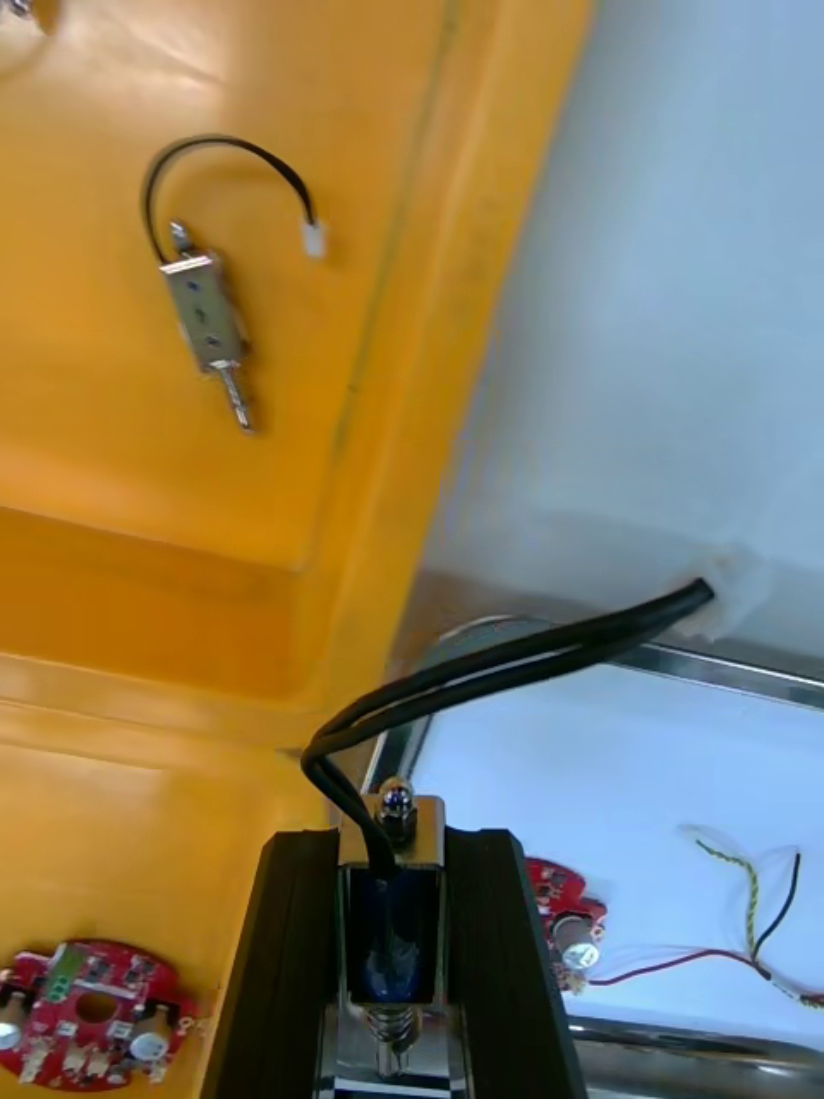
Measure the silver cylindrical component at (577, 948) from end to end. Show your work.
Actual size: about 2.5 cm
Edges: (568, 916), (583, 969)
Size in pixels = sqrt((583 - 568)^2 + (969 - 916)^2) = 55 px
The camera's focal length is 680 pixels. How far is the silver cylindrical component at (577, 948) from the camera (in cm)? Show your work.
Depth = focal length * actual size / size in pixels = 680 * 2.5 / 55 = 30.9 cm
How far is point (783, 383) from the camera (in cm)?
21.9
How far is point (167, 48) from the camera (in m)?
0.171
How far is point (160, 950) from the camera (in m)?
0.306
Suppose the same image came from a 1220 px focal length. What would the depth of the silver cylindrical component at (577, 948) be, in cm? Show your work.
Depth = focal length * actual size / size in pixels = 1220 * 2.5 / 55 = 55.5 cm
